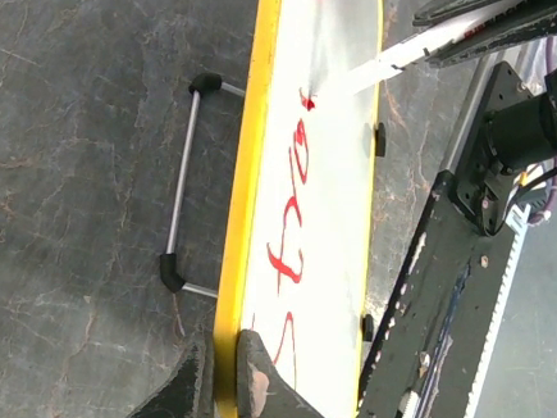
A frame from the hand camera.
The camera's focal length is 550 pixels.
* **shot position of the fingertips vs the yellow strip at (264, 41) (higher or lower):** lower
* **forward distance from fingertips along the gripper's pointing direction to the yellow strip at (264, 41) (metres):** 0.08
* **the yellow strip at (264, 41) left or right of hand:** right
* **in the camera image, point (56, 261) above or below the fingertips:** above
